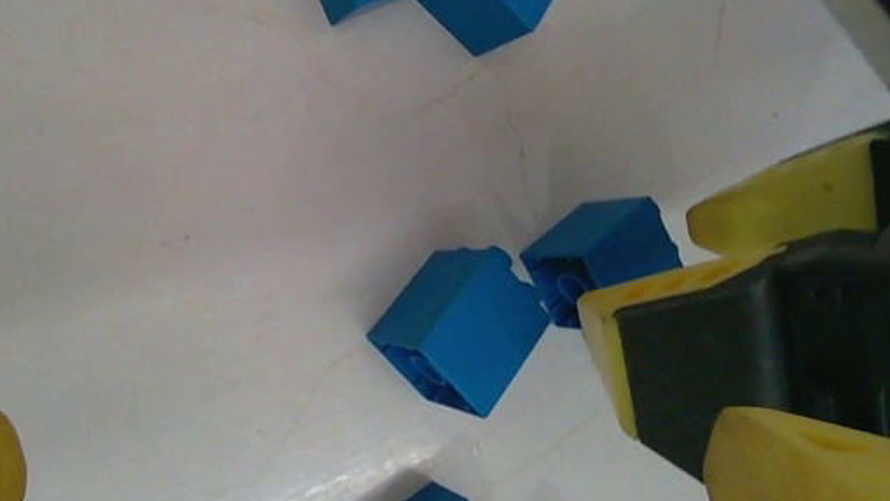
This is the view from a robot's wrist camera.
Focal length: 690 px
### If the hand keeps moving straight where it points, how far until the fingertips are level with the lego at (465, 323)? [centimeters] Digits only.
9.2

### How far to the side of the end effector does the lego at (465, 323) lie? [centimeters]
right: 3.0

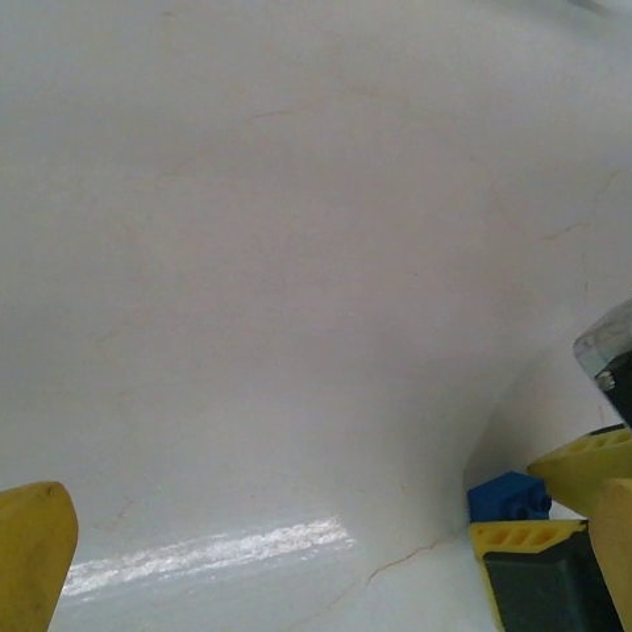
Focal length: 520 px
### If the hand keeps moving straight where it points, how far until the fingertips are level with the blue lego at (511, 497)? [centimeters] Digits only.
10.5

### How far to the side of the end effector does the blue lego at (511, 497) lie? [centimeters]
right: 8.3

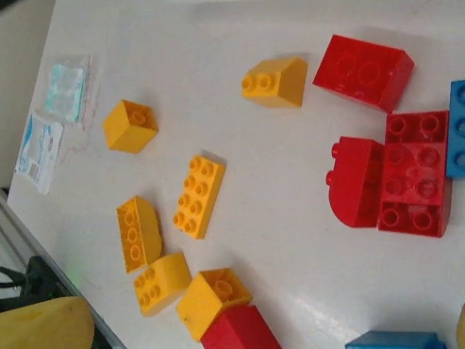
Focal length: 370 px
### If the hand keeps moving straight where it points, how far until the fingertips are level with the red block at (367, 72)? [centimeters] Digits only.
14.6

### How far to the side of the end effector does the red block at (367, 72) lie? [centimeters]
right: 5.2

